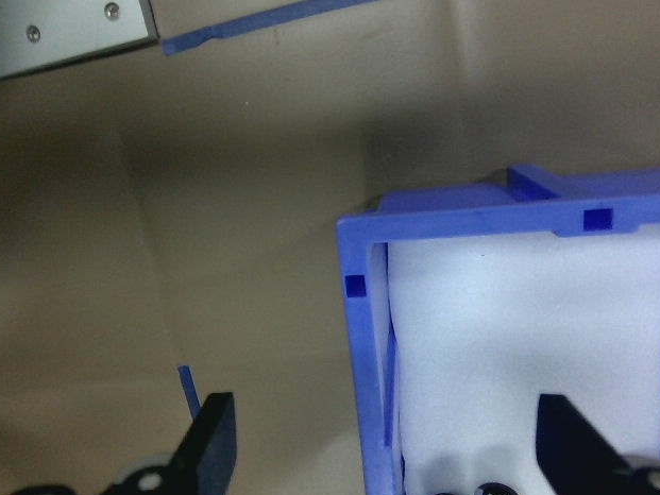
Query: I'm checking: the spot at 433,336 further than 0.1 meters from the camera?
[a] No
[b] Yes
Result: b
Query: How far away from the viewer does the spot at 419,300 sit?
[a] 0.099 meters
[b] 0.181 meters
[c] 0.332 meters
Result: c
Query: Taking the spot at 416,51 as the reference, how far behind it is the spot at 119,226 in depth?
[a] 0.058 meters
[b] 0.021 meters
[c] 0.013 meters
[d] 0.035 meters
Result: a
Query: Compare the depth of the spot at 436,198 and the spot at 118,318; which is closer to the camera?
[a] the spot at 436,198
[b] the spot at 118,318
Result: a
